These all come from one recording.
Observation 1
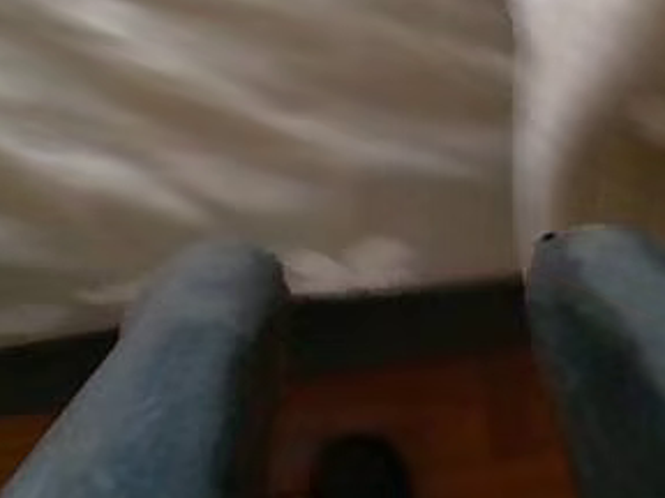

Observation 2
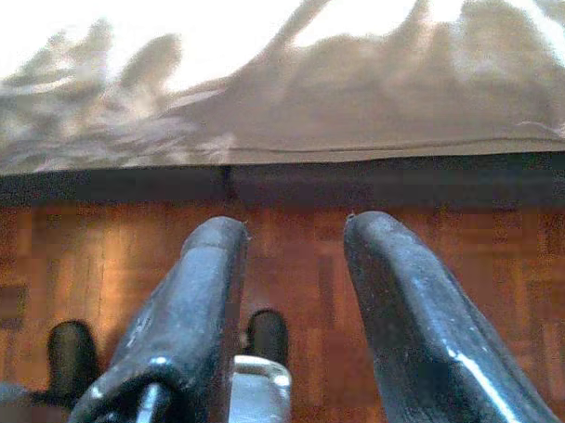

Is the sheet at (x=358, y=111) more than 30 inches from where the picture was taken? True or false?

False

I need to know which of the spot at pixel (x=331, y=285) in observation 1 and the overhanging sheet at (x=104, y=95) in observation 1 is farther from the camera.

The spot at pixel (x=331, y=285) in observation 1

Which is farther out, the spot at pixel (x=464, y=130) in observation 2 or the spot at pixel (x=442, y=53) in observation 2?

The spot at pixel (x=464, y=130) in observation 2

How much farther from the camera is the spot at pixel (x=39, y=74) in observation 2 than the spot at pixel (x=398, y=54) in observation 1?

1.9 inches

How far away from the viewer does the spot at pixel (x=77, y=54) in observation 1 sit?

About 10.2 inches

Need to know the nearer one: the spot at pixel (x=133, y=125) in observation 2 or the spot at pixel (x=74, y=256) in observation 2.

The spot at pixel (x=133, y=125) in observation 2

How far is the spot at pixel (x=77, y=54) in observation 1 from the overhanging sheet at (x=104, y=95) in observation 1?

About 0.5 inches

